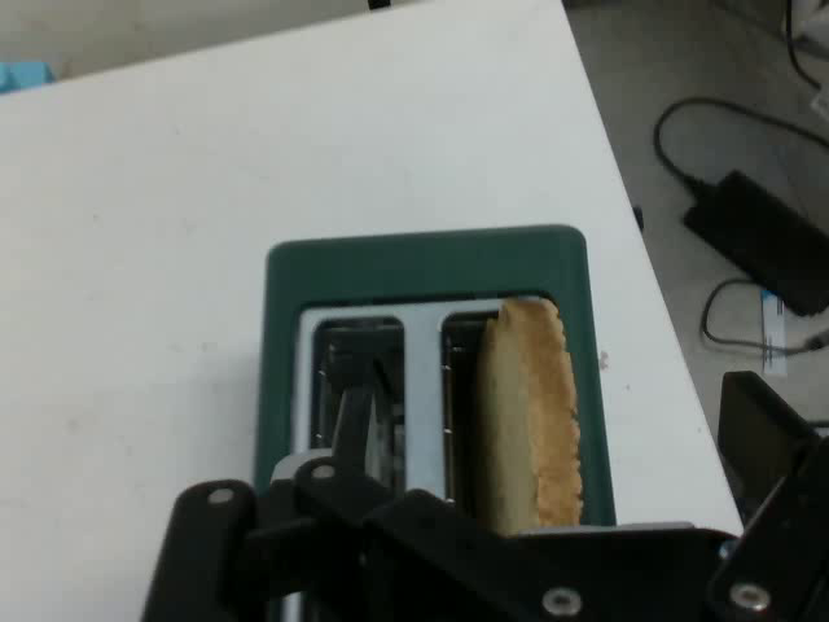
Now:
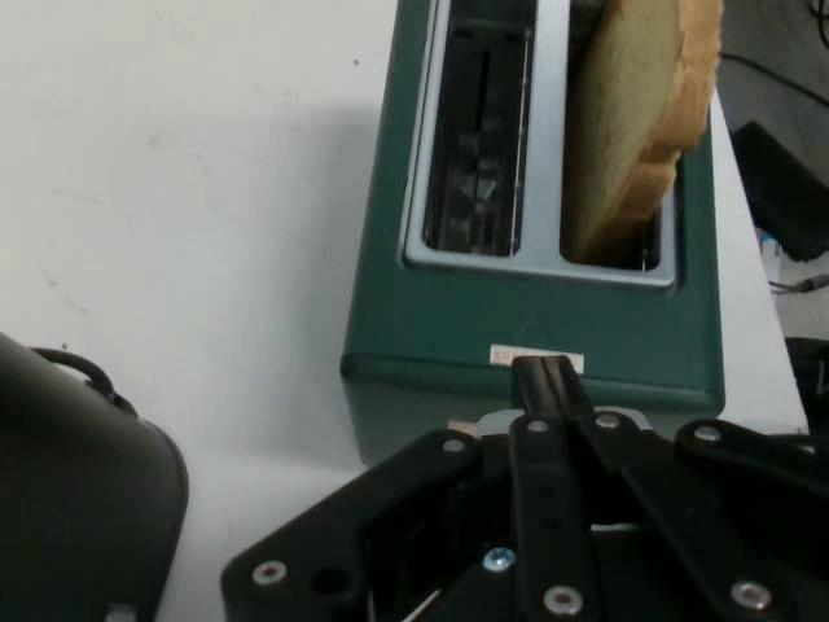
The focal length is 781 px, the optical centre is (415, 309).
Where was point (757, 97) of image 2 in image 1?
[736, 142]
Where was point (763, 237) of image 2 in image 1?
[762, 295]
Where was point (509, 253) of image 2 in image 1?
out of view
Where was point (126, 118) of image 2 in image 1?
[38, 400]
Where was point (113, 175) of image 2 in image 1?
[29, 471]
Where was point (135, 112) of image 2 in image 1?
[46, 391]
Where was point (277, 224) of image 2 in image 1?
hidden
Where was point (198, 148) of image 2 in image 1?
[114, 425]
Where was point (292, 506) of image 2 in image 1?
out of view
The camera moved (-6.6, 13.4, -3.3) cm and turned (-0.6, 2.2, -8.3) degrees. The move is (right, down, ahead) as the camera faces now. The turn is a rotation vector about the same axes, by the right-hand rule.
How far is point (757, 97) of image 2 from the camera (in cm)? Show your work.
In image 1: (736, 142)
Lens distortion: small
Without the rotation = (736, 142) rotated by (0.6, -2.2, 8.3) degrees = (723, 181)
Shift in y = 181 - 97 = 84 px
Pixels from centre = 181 - 309 = -128 px
Depth = (focal length * move down - pixels from centre * move ahead) / shift = (781 * 13.4 - (-128) * (-3.3)) / 84 = (10465.4 - 422.4) / 84 = 10043 / 84 = 119.6 cm
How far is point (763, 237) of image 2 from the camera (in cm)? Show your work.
In image 1: (762, 295)
Lens distortion: small
Without the rotation = (762, 295) rotated by (0.6, -2.2, 8.3) degrees = (726, 334)
Shift in y = 334 - 237 = 97 px
Pixels from centre = 334 - 309 = 25 px
Depth = (focal length * move down - pixels from centre * move ahead) / shift = (781 * 13.4 - 25 * (-3.3)) / 97 = (10465.4 - (-82.5)) / 97 = 10547.9 / 97 = 108.7 cm
